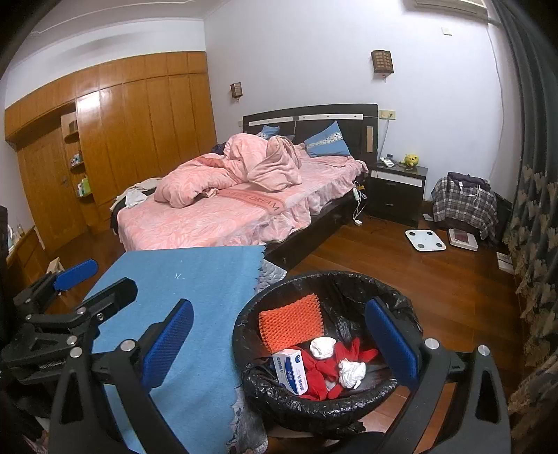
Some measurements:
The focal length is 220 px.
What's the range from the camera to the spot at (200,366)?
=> 1.0 ft
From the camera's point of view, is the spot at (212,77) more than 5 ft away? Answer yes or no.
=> yes
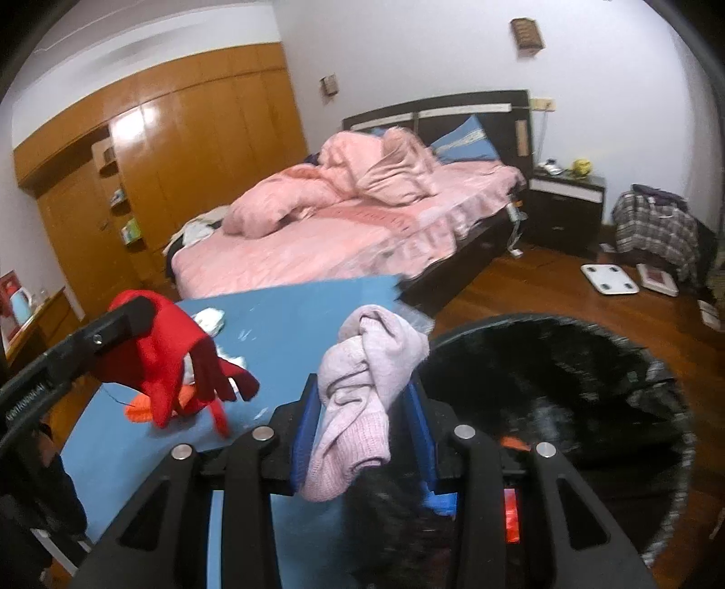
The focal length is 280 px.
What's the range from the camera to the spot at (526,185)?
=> 4.6 ft
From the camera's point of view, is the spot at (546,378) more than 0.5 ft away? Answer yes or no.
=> yes
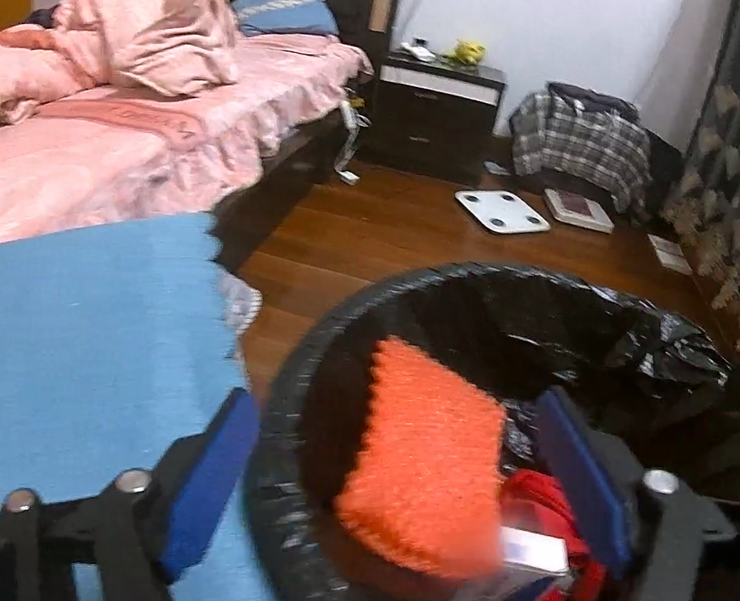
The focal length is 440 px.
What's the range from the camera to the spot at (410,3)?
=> 5.4 ft
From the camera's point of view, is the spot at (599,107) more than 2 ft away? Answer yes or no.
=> yes
